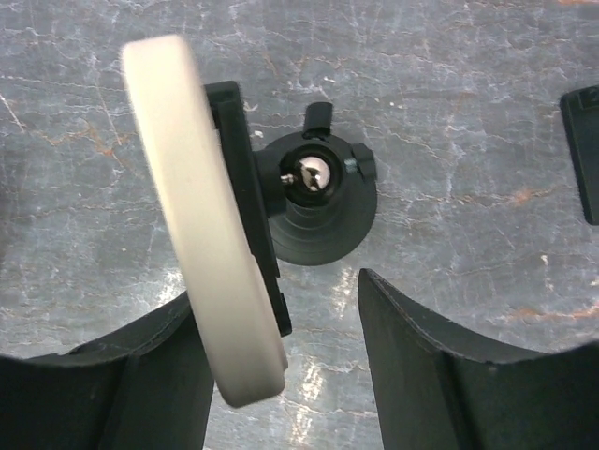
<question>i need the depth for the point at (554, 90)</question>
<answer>30.7cm</answer>
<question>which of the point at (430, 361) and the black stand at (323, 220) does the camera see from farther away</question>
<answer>The black stand at (323, 220)</answer>
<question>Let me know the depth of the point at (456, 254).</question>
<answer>31.1cm</answer>
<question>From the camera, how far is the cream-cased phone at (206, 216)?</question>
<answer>7.7cm</answer>
